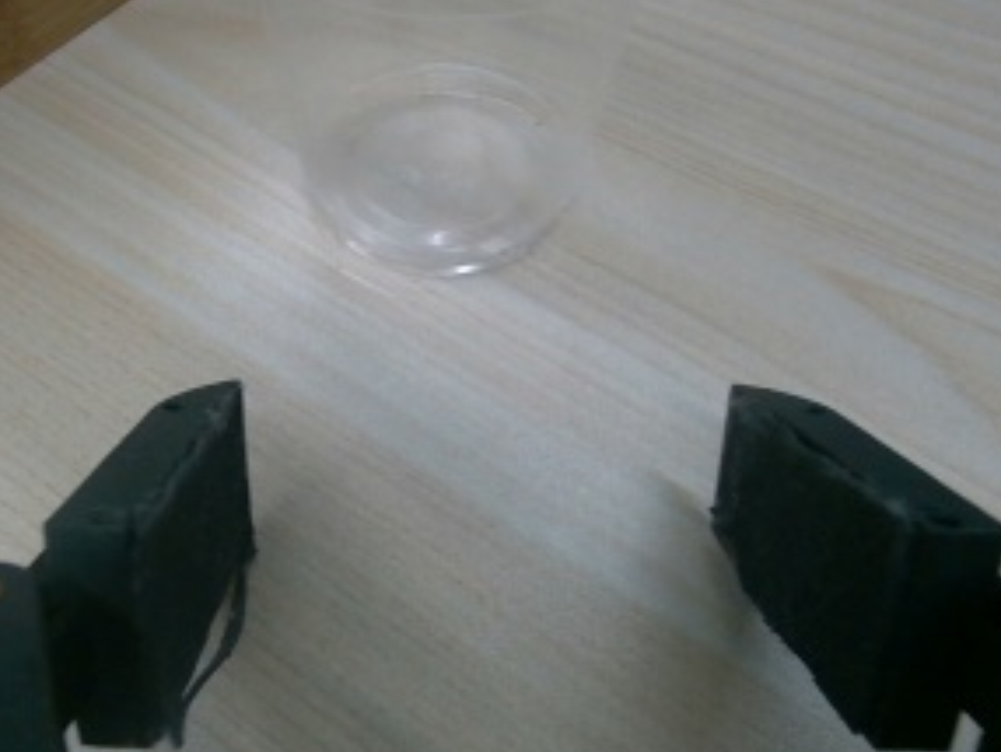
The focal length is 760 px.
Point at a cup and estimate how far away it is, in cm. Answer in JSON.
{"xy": [474, 176], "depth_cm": 14.0}
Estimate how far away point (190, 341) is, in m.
0.123
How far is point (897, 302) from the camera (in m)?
0.126
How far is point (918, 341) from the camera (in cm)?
12.3
